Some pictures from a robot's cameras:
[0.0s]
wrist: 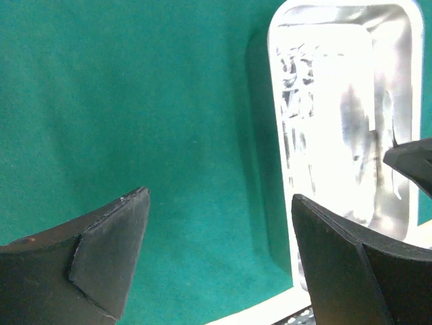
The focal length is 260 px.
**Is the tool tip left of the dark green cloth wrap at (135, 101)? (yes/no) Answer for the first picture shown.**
no

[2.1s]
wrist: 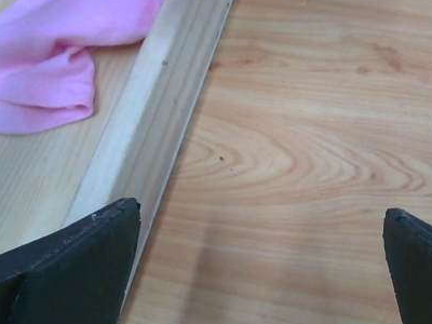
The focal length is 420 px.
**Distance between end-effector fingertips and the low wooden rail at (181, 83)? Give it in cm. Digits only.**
11.3

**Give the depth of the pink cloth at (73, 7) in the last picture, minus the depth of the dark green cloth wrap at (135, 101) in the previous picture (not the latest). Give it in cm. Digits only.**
7.5

